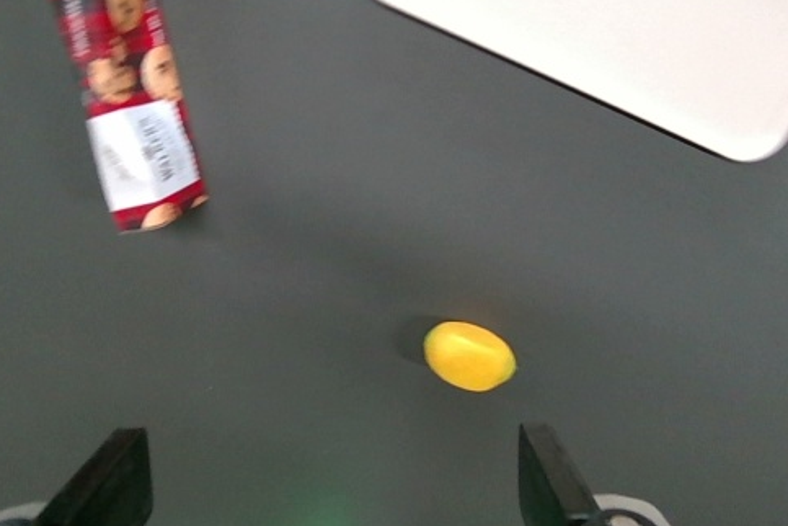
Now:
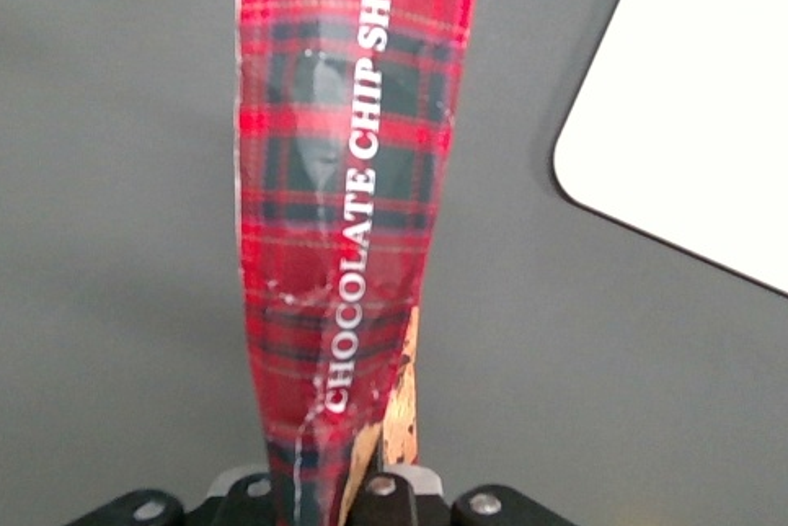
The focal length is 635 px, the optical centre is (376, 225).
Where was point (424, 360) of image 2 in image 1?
[262, 151]
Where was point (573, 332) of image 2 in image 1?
[393, 131]
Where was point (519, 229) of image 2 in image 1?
[340, 33]
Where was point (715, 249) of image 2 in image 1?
[527, 57]
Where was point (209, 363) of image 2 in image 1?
[84, 146]
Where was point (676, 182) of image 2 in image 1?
out of view
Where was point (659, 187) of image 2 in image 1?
out of view
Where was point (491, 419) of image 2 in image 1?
[323, 206]
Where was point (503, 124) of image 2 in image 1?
out of view
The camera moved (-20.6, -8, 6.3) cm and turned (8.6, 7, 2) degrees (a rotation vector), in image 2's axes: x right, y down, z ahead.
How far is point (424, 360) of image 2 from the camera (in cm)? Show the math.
Match in image 1: (262, 151)
Lens distortion: small
With the camera's turn undone = (262, 151) rotated by (-8.6, -7, -2) degrees = (180, 251)
Disparity in x = 180 − 424 = -244 px
Pixels from centre = 180 − 376 = -196 px
Depth = (focal length × move right − pixels from centre × move ahead) ÷ disparity = (635 × (-20.6) − (-196) × 6.3) ÷ (-244) = (-13081 − (-1234.8)) ÷ (-244) = -11846.2 ÷ (-244) = 48.6 cm
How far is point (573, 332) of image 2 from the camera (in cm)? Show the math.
Match in image 1: (393, 131)
Lens distortion: small
With the camera's turn undone = (393, 131) rotated by (-8.6, -7, -2) degrees = (314, 228)
Disparity in x = 314 − 573 = -259 px
Pixels from centre = 314 − 376 = -62 px
Depth = (focal length × move right − pixels from centre × move ahead) ÷ disparity = (635 × (-20.6) − (-62) × 6.3) ÷ (-259) = (-13081 − (-390.6)) ÷ (-259) = -12690.4 ÷ (-259) = 49.0 cm
